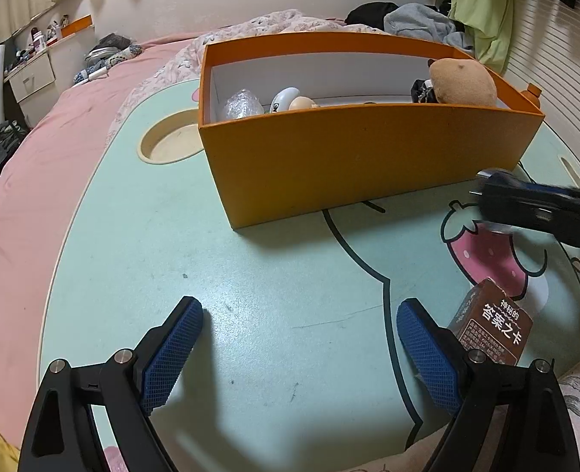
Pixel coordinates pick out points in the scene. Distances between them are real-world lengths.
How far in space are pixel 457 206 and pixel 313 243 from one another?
0.103 m

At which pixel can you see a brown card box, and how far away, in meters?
(493, 324), 0.088 meters

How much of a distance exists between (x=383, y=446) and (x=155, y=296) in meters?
0.131

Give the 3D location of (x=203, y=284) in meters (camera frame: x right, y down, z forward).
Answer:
(-0.044, 0.024, 0.127)

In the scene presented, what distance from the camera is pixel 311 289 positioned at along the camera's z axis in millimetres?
125

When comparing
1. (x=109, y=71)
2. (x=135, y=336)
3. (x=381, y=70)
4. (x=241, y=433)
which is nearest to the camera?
(x=241, y=433)

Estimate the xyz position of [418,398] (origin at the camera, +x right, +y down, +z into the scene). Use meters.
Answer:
(0.057, 0.074, 0.092)

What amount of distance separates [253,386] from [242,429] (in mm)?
21

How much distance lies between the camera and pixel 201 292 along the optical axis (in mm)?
125

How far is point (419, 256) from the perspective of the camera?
13.2cm

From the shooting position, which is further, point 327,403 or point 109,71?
point 109,71

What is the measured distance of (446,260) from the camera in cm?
13.0

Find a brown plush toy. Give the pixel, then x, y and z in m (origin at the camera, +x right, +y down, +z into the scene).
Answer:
(463, 81), at (0.117, -0.104, 0.127)

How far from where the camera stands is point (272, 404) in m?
0.095

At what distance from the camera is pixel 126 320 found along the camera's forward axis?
0.376 feet

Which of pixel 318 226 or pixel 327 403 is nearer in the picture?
pixel 327 403

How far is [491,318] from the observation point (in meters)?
0.090

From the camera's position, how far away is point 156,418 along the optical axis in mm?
88

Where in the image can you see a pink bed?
[21, 221]

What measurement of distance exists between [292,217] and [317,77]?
0.134 metres
